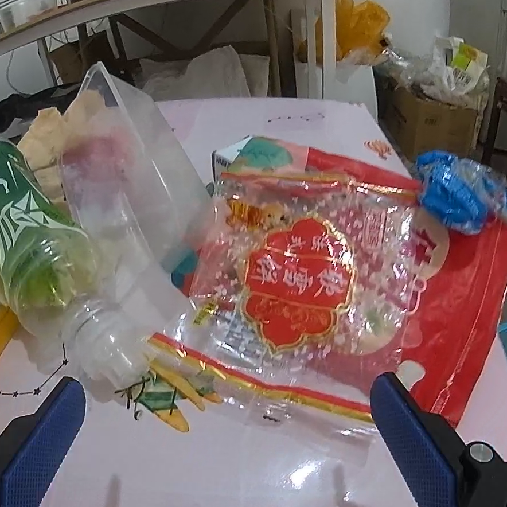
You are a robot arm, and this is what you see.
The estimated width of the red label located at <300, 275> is 7.0 cm.
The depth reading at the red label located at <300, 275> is 20.0 cm.
